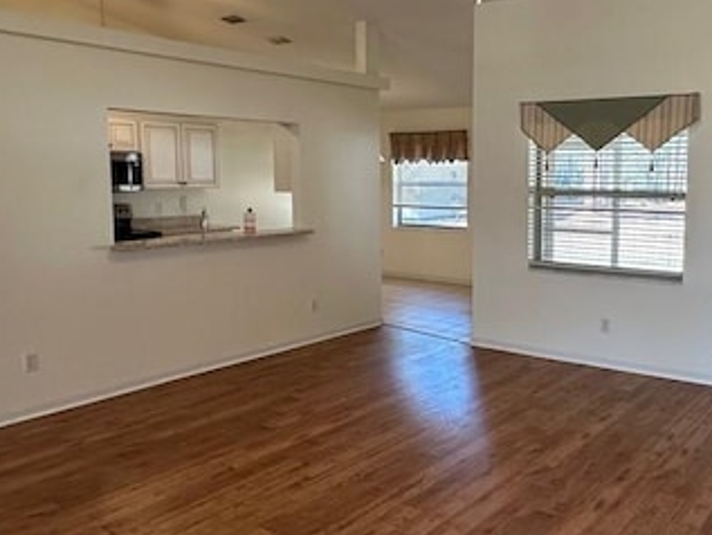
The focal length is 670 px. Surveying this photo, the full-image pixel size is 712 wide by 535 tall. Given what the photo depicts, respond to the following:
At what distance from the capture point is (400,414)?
14.4 feet

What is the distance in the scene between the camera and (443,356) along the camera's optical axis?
18.7ft

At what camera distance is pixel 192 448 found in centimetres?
406

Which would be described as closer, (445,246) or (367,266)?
(367,266)

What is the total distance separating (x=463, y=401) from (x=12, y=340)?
2.85m

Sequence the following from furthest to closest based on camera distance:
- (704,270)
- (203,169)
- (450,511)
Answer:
1. (203,169)
2. (704,270)
3. (450,511)

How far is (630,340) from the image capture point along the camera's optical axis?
4992 mm

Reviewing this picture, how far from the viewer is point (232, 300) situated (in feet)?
19.0

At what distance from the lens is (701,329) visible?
4.59m

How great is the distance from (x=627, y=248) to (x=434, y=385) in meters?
1.85

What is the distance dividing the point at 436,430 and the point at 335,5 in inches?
157

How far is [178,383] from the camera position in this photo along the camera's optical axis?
5.33 meters

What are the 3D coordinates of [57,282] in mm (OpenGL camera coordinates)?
(-1873, -87, -4770)

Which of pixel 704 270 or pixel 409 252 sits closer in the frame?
pixel 704 270

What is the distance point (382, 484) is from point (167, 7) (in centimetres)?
558

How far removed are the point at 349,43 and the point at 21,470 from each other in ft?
16.6

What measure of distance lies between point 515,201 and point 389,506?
10.4 ft

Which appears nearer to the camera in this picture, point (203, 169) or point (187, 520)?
point (187, 520)

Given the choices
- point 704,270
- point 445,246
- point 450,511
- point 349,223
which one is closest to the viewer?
point 450,511

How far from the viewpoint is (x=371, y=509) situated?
3183 millimetres

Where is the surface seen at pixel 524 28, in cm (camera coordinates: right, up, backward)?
(139, 196, -531)

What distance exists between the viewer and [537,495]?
10.4 ft

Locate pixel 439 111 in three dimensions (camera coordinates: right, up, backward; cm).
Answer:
(119, 217, -926)
